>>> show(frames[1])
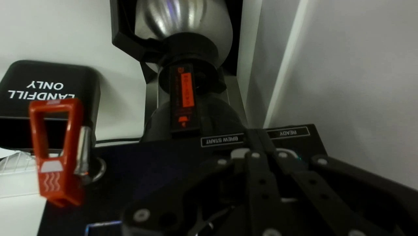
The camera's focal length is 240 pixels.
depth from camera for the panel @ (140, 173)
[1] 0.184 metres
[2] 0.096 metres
[1]
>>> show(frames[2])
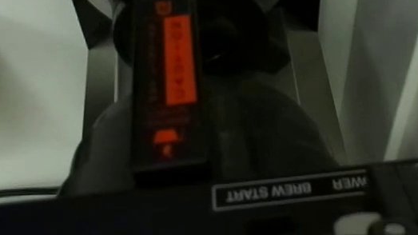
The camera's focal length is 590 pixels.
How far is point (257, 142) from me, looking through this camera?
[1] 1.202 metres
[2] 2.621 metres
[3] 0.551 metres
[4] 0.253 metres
[4]
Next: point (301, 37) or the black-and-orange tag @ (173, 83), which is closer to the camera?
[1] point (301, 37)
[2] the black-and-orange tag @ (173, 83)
[2]
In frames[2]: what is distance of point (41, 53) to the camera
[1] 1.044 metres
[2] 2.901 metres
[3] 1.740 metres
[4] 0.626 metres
[4]
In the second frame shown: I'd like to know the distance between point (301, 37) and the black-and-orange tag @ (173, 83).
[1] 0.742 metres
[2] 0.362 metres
[2]
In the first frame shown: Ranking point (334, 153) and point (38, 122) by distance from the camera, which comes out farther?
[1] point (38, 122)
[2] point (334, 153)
[2]
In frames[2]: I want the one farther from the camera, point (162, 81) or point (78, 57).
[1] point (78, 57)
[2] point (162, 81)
[1]
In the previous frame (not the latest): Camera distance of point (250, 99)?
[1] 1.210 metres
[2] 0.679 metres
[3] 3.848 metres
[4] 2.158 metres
[2]
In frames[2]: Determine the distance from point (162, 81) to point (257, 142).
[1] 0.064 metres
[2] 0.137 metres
[1]
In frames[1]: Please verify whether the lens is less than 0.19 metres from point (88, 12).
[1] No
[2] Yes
[1]
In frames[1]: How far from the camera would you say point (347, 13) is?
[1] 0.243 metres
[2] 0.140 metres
[1]
